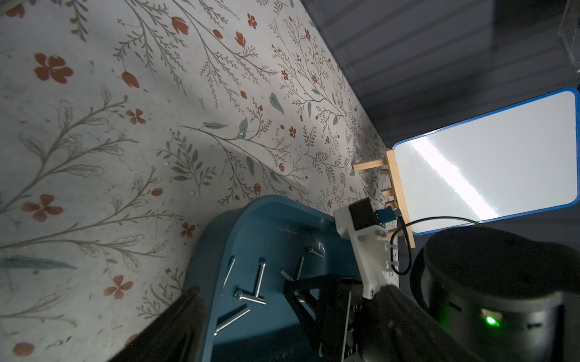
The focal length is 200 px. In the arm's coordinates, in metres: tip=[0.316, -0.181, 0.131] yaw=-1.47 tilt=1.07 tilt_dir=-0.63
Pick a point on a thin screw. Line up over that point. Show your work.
Thin screw: at (240, 296)
Spot straight below the gripper: (188, 271)
Error right in the picture ~ 0.054 m
Error up in the picture ~ -0.027 m
Picture right, in the arm's axes = (cos(yaw), sin(yaw)) = (cos(-1.47), sin(-1.47)) = (0.101, -0.995)
Picture up, in the arm's axes = (-sin(yaw), cos(yaw)) = (0.995, 0.101)
Move = error right * picture right + error up * picture up = 0.054 * (0.101, -0.995) + (-0.027) * (0.995, 0.101) = (-0.021, -0.056) m
New position = tip + move = (0.316, -0.181) + (-0.021, -0.056) = (0.295, -0.237) m
Length of the move = sqrt((-0.021)**2 + (-0.056)**2) = 0.060 m
Lined up already (within 0.02 m)? 0.060 >= 0.02, so no
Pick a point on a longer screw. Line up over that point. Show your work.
Longer screw: at (262, 264)
Spot straight below the gripper: (188, 271)
Error right in the picture ~ 0.082 m
Error up in the picture ~ -0.003 m
Picture right, in the arm's axes = (cos(yaw), sin(yaw)) = (cos(-1.47), sin(-1.47)) = (0.101, -0.995)
Picture up, in the arm's axes = (-sin(yaw), cos(yaw)) = (0.995, 0.101)
Move = error right * picture right + error up * picture up = 0.082 * (0.101, -0.995) + (-0.003) * (0.995, 0.101) = (0.005, -0.082) m
New position = tip + move = (0.316, -0.181) + (0.005, -0.082) = (0.321, -0.263) m
Length of the move = sqrt(0.005**2 + (-0.082)**2) = 0.082 m
Lined up already (within 0.02 m)? 0.082 >= 0.02, so no
